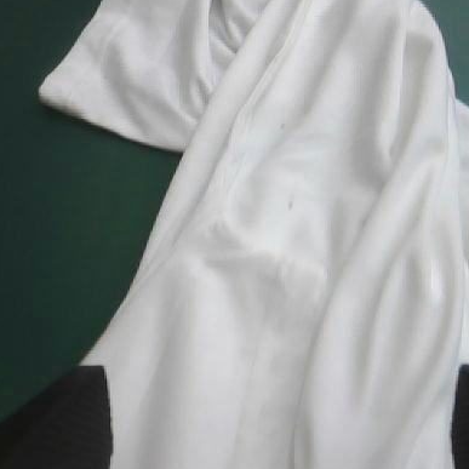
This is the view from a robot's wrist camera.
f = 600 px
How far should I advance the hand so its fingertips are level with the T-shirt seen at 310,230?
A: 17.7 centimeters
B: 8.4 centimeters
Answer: A
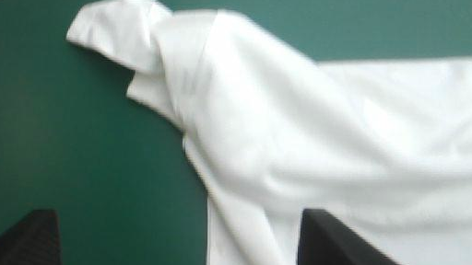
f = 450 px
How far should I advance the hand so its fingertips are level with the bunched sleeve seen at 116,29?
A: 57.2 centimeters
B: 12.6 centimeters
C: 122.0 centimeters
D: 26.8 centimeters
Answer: D
